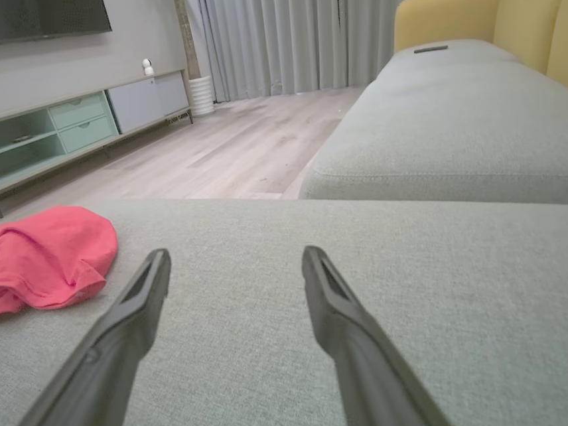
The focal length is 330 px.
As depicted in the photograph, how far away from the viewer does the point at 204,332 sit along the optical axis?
0.230 meters

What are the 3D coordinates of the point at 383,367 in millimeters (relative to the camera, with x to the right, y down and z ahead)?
(20, 31, 67)

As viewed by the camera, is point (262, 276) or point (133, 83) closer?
point (262, 276)

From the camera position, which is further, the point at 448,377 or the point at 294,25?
the point at 294,25

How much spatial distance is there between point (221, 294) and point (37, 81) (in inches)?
101.44

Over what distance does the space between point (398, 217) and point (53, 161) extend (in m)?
2.154

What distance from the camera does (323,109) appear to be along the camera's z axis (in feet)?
9.191

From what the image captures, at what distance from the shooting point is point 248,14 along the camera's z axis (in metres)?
3.594

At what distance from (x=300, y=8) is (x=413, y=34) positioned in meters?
1.368

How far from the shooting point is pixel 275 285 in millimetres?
268

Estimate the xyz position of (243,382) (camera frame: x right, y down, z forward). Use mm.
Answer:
(-25, 104, 193)

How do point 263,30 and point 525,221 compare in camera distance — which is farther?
point 263,30

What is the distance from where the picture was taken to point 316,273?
3.80 inches

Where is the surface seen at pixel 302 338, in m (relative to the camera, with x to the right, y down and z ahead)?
(0.012, 0.084, 0.219)

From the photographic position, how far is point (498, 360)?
19.3 centimetres

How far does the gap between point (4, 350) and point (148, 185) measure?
1562 mm

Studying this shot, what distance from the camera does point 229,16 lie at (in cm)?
366.0

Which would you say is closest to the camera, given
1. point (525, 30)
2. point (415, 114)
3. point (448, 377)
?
point (448, 377)

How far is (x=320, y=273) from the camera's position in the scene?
0.312ft

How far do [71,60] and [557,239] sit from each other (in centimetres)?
291.2

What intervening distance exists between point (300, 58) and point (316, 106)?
997mm

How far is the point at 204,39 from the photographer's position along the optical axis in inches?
150.40

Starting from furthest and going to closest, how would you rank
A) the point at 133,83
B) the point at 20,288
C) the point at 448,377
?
the point at 133,83 → the point at 20,288 → the point at 448,377
